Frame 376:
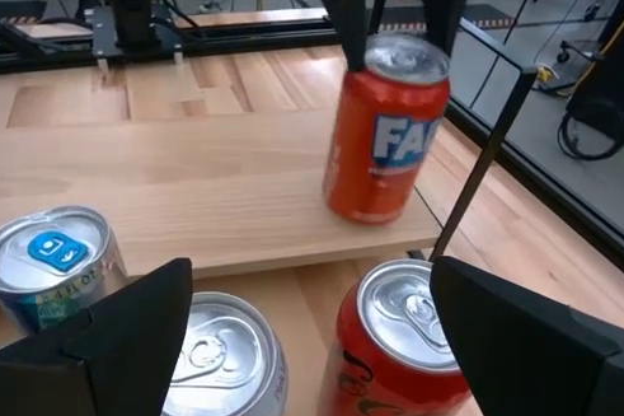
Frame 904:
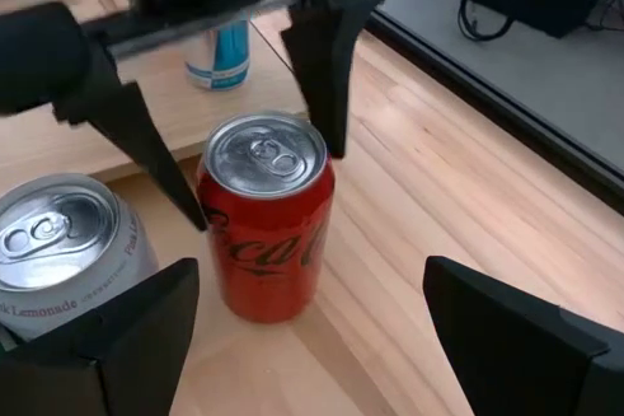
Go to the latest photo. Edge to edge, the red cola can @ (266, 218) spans 5.6 cm.
